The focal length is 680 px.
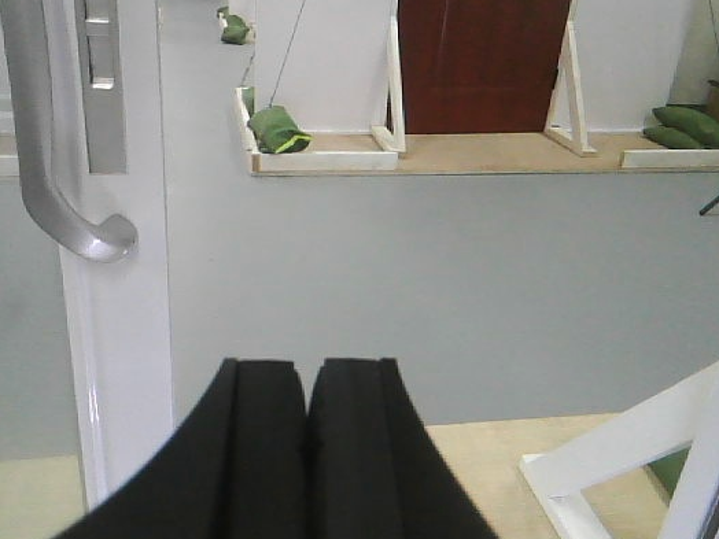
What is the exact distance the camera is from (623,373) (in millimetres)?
1755

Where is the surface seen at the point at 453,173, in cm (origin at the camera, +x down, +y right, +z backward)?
(-42.1, 41.0, -297.8)

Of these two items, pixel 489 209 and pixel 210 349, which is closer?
pixel 210 349

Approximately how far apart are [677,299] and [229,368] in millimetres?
2226

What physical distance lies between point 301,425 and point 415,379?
5.228 ft

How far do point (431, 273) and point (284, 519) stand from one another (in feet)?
6.826

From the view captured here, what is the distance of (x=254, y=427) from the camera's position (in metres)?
0.095

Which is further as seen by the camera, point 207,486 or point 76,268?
point 76,268

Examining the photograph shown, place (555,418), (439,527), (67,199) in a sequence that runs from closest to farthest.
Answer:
1. (439,527)
2. (67,199)
3. (555,418)

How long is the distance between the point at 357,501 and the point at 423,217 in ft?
8.116

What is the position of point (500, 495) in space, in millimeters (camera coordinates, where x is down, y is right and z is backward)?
(411, 254, -1288)

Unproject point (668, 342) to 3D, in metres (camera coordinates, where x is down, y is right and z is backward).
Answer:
(0.191, 0.822, -1.899)

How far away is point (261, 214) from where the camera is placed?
244.5 cm

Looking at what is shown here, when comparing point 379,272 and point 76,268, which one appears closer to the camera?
point 76,268

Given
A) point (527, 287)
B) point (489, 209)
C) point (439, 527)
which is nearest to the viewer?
point (439, 527)

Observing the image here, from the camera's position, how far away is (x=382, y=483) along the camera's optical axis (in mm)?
84

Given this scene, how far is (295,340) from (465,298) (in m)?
0.558

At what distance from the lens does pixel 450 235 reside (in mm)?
2413

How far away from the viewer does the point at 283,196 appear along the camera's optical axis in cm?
260.8

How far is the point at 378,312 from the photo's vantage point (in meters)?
1.915

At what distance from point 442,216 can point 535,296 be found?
0.603 m

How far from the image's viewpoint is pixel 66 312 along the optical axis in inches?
20.33

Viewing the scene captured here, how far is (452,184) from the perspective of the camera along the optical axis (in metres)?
2.868
